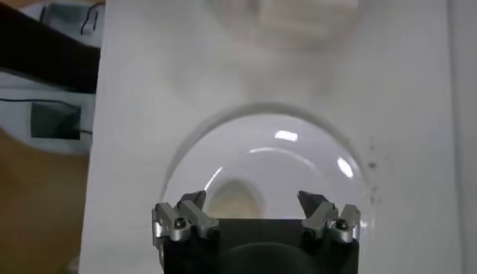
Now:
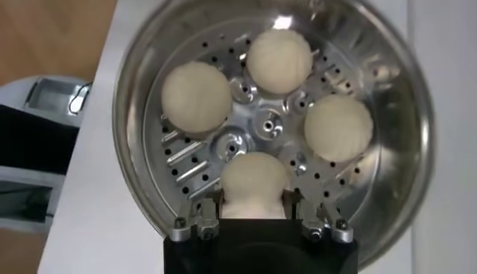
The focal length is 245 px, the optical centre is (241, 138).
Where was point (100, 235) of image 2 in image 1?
[147, 65]
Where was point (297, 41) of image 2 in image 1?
out of view
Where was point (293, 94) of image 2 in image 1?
out of view
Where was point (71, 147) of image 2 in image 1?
[92, 64]
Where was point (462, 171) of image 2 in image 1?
out of view
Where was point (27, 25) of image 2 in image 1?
out of view
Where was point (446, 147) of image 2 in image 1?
out of view
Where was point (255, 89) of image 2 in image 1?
out of view
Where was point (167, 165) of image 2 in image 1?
out of view
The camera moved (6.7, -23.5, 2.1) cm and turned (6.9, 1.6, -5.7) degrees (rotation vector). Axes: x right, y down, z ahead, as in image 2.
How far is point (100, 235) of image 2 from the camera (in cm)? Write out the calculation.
Same point in image 1: (147, 65)
Lens distortion: small
Corrected for the turn = (147, 65) rotated by (-6.9, -1.6, 5.7) degrees = (148, 86)
Shift in y = 86 - 235 = -149 px
Pixels from centre = 86 - 138 = -52 px
Depth = (focal length * move down - pixels from centre * move ahead) / shift = (245 * (-23.5) - (-52) * 2.1) / (-149) = (-5757.5 - (-109.2)) / (-149) = -5648.3 / (-149) = 37.9 cm
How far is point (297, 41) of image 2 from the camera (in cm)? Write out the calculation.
Same point in image 1: out of view, so can't triangulate
Depth by eye ~ 26.1 cm
